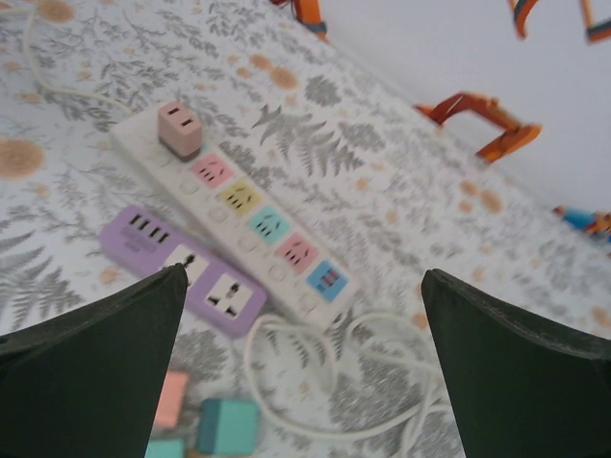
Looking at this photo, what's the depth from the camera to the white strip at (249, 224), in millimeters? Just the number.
390

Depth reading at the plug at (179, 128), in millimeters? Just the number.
359

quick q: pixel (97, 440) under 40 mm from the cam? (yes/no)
no

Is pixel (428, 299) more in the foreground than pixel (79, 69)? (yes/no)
yes

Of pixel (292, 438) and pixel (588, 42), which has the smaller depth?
pixel (292, 438)

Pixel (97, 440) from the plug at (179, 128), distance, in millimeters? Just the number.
315

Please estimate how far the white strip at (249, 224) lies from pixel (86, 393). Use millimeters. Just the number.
309

